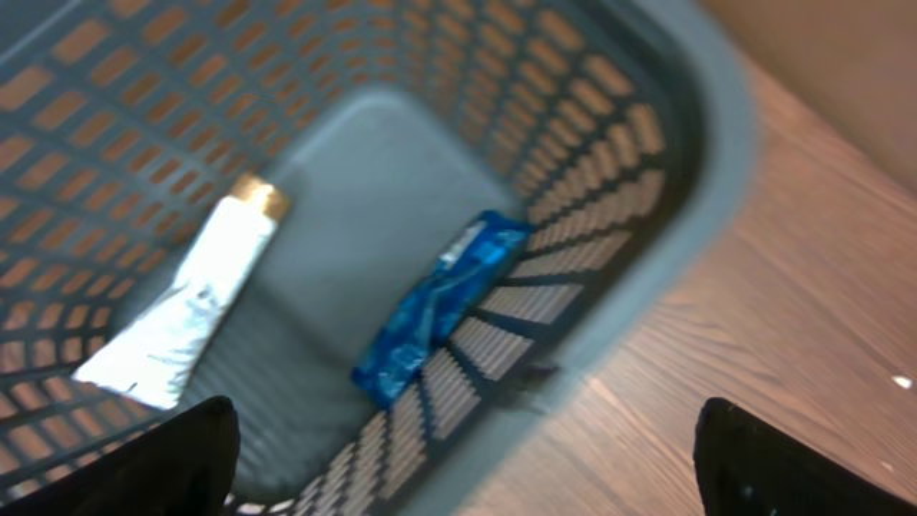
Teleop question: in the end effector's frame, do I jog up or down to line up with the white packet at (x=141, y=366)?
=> Down.
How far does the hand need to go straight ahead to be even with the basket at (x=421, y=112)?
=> 39.1cm.
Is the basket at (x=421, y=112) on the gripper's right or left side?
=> Left.
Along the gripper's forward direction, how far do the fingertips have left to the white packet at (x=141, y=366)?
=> 22.5cm.
